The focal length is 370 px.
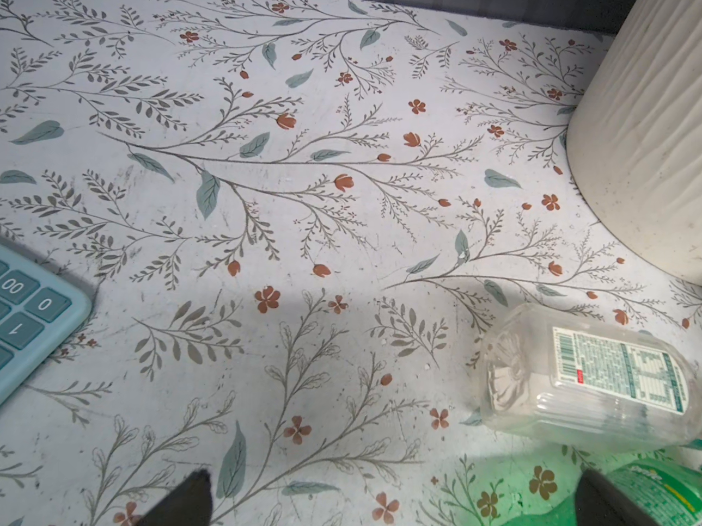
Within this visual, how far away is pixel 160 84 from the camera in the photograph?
12.93 inches

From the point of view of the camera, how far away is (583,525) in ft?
0.265

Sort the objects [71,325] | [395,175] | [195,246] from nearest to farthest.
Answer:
1. [71,325]
2. [195,246]
3. [395,175]

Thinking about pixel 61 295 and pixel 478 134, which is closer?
pixel 61 295

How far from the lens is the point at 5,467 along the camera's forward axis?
19.9cm

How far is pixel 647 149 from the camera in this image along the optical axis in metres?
0.231

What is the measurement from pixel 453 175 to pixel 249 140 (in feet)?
0.542

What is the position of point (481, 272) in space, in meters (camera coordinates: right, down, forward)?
(0.096, 0.007, 0.259)

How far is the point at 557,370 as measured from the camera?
0.523 feet

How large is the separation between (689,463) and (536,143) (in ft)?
0.829

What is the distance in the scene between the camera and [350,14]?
0.390 meters

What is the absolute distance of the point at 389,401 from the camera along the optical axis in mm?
216

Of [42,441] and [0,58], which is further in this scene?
[0,58]

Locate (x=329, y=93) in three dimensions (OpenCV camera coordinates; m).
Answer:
(-0.016, -0.139, 0.335)

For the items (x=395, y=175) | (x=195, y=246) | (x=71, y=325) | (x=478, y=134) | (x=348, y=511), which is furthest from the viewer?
(x=478, y=134)

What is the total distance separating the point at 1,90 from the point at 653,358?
1.543 feet

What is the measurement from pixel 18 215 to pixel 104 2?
217 mm

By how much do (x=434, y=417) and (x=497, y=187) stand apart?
18.2 cm

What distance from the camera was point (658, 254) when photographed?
10.07 inches

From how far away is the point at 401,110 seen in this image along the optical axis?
13.02 inches

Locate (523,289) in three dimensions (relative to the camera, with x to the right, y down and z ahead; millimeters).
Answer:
(126, 18, 253)

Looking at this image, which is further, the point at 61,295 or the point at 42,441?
the point at 61,295

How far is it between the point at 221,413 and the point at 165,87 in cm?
25.4
